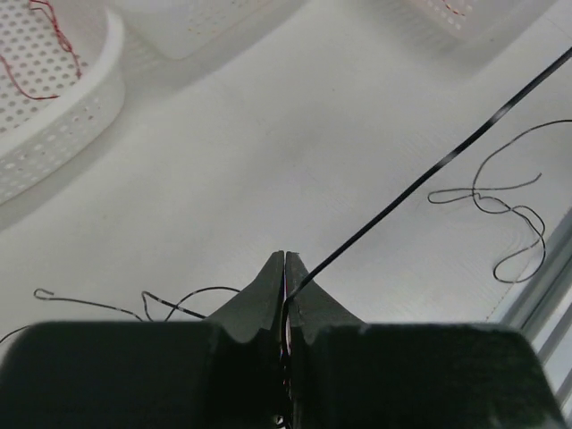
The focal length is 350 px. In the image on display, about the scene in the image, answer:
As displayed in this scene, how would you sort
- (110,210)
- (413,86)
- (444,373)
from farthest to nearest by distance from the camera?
(413,86) → (110,210) → (444,373)

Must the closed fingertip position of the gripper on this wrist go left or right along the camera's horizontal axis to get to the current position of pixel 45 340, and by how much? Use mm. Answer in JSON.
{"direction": "left", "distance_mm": 20}

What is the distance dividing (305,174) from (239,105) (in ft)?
0.321

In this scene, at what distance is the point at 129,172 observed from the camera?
327 millimetres

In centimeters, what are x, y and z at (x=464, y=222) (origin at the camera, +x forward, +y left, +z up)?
(33.1, -18.5, 0.2)

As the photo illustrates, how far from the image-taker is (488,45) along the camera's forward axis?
388 mm

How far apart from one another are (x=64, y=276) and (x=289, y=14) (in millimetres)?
350

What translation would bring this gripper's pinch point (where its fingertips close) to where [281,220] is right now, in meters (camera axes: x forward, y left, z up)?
(0.173, -0.009, 0.021)

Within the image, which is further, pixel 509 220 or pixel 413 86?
pixel 413 86

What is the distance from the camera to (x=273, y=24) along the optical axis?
0.378 m

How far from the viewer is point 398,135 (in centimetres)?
35.2

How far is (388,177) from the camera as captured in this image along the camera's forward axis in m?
0.339

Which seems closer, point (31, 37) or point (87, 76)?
point (87, 76)

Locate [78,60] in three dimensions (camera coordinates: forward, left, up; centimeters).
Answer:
(34.8, 19.3, 16.4)

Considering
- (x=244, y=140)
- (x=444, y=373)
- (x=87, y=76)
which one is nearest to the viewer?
(x=444, y=373)

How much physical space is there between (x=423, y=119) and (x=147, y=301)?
0.322 meters

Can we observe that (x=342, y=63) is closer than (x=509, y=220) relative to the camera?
No

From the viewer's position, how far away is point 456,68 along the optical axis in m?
0.377

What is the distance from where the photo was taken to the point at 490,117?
36.3cm

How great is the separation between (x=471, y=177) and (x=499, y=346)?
1.198 feet

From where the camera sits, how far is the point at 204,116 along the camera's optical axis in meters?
0.346

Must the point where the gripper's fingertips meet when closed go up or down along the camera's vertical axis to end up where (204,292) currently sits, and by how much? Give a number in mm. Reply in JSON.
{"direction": "down", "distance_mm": 41}

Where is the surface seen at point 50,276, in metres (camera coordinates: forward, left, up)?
(0.298, 0.188, -0.044)

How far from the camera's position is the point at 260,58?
1.202 ft

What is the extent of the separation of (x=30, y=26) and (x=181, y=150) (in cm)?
20.4

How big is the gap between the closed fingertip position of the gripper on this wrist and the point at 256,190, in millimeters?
186

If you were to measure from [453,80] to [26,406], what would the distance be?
442 millimetres
